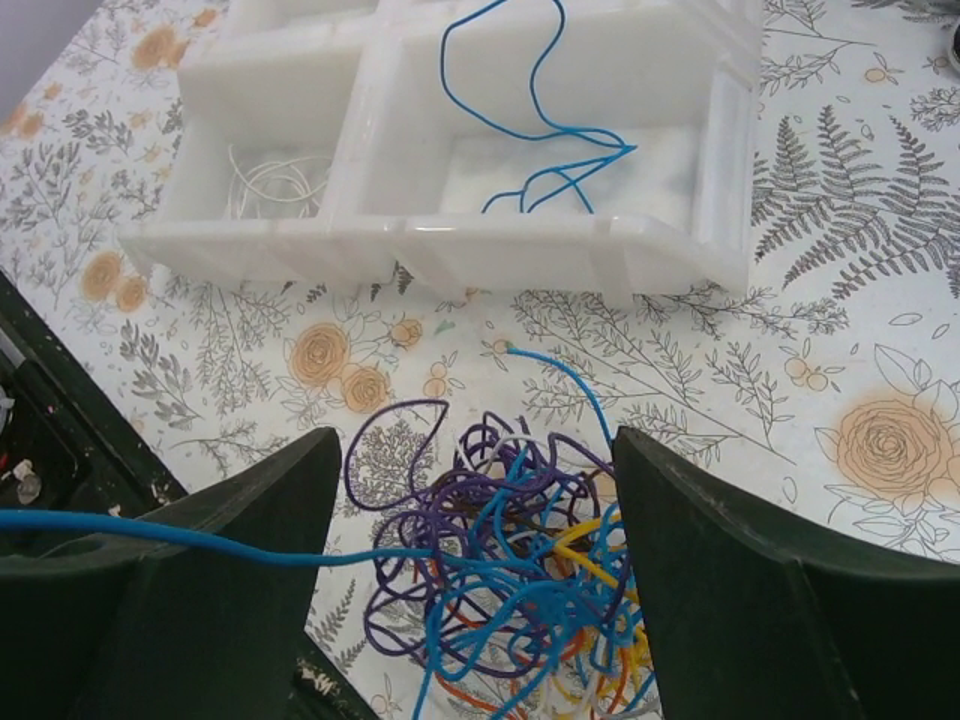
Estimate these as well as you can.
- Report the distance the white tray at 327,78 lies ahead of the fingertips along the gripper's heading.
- 25.2 centimeters
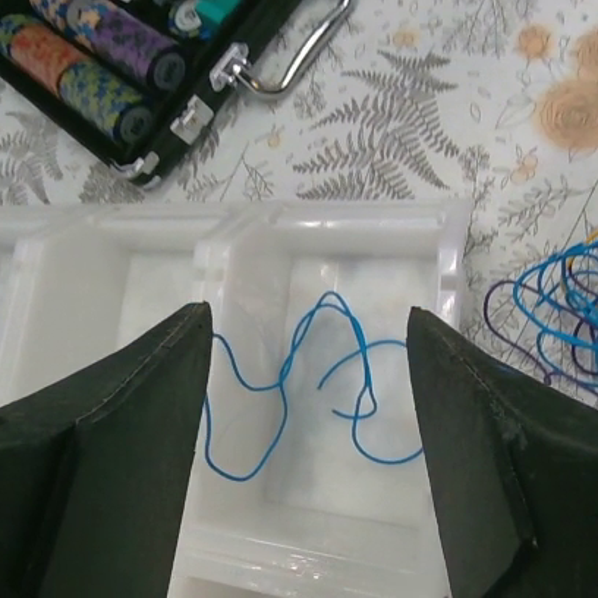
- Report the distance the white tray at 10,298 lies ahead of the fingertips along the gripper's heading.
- 10.2 centimeters
